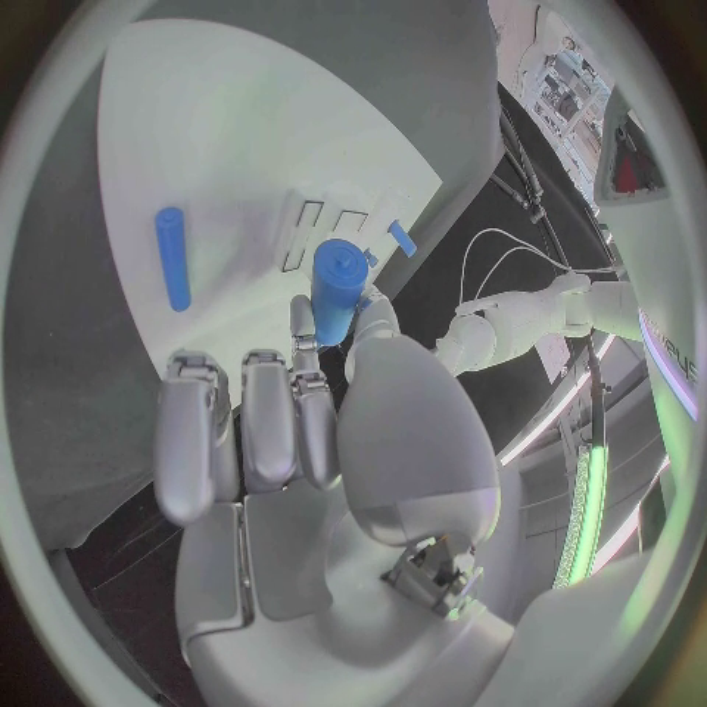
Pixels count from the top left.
> Point to a blue rod, then give the depth in millimeters.
(173, 258), 69 millimeters
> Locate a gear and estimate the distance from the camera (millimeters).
can't see any gear
